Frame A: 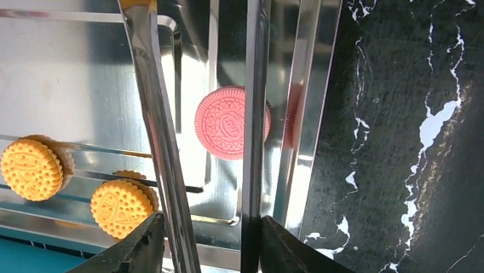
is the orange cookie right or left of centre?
left

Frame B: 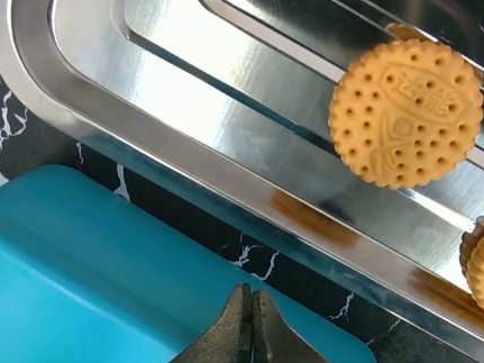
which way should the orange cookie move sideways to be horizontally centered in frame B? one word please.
left

